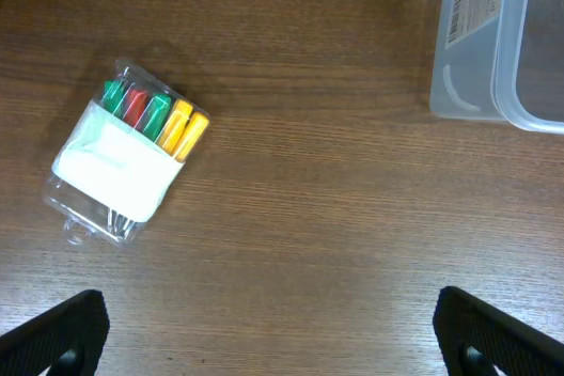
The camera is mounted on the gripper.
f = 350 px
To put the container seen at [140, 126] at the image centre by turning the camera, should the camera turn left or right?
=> Left
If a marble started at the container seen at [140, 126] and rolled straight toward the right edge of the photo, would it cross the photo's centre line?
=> Yes
